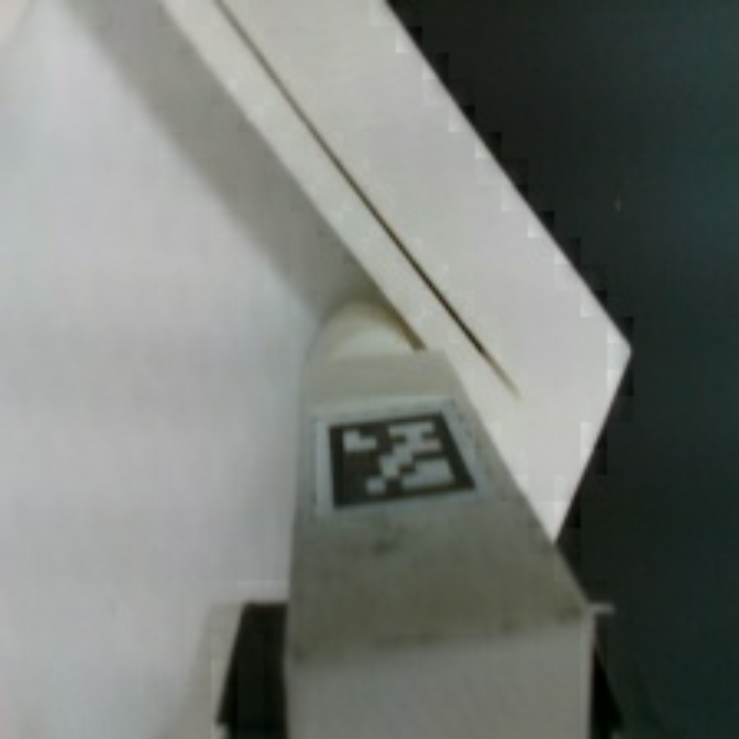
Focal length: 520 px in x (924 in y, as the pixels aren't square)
- the spot at pixel (697,691) depth from viewpoint: 17.1 centimetres
- viewer distance to the spot at pixel (150,701): 14.7 centimetres
- range delta the spot at pixel (694,575) minus the spot at pixel (305,127): 5.8 centimetres
- lens-to-spot at pixel (143,160) distance: 13.0 centimetres
- distant one of the spot at pixel (113,150), the spot at pixel (625,407): the spot at pixel (625,407)
- the spot at pixel (113,150)–the spot at pixel (625,407) distance: 14.6 centimetres
- the spot at pixel (305,127) → the spot at pixel (697,691) length: 16.2 centimetres
